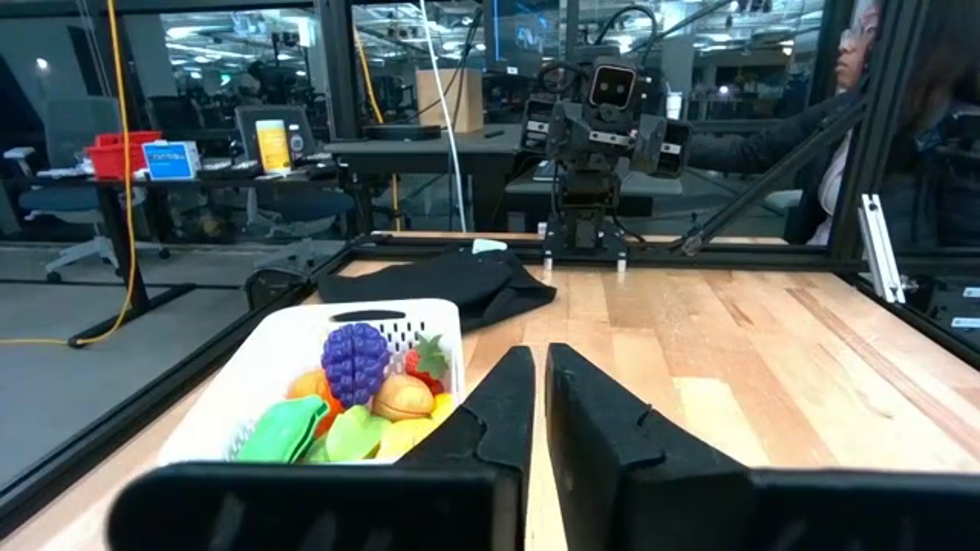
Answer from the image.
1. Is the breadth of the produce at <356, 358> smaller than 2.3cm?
no
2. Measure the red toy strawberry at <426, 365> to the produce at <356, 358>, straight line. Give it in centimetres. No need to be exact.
Measured in 3D, the distance from the red toy strawberry at <426, 365> to the produce at <356, 358> is 5cm.
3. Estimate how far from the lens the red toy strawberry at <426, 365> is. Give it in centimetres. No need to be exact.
Seen from the camera, the red toy strawberry at <426, 365> lies at a depth of 39cm.
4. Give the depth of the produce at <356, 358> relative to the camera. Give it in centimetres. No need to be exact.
The estimated depth of the produce at <356, 358> from the camera is 37cm.
